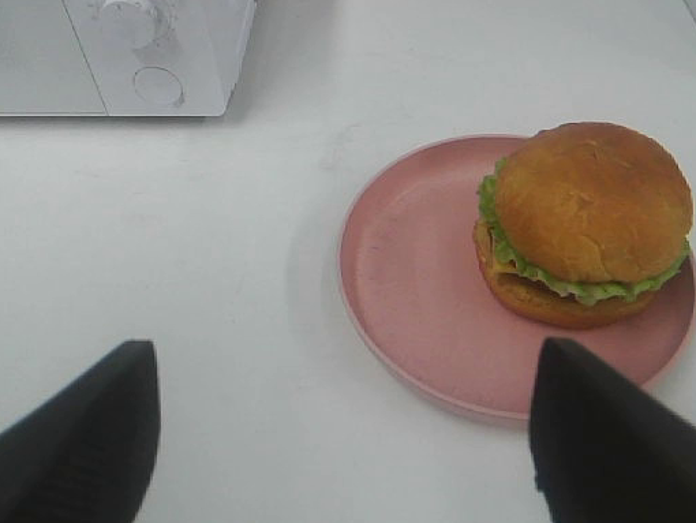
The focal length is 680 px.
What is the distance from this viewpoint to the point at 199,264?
448mm

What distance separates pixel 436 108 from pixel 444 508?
0.308 metres

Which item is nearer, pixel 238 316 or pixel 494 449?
pixel 494 449

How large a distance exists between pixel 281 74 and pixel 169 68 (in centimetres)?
11.6

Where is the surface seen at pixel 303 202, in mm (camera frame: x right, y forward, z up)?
(-31, 478, 42)

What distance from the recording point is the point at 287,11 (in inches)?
24.87

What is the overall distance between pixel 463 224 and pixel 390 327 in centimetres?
9.1

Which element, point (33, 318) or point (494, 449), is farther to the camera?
point (33, 318)

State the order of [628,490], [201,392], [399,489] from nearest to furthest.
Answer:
[628,490], [399,489], [201,392]

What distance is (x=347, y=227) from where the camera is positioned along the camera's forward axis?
0.425 metres

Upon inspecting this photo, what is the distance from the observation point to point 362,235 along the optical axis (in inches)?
17.28

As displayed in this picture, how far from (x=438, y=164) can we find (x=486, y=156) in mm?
34

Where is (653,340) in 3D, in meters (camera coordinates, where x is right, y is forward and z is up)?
(0.170, 0.390, -0.044)

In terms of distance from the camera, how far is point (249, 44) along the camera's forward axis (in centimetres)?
60.2

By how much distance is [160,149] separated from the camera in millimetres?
521

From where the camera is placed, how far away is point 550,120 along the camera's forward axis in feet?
1.712

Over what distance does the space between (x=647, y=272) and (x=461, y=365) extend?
11.0 centimetres

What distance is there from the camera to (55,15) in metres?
0.454

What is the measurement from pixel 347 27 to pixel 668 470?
58.2cm

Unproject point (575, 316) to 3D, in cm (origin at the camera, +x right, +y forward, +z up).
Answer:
(12.7, 38.7, -3.0)

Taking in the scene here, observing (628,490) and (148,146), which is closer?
(628,490)

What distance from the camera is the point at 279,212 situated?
0.474 metres

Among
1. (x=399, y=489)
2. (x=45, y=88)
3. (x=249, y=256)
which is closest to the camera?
(x=399, y=489)
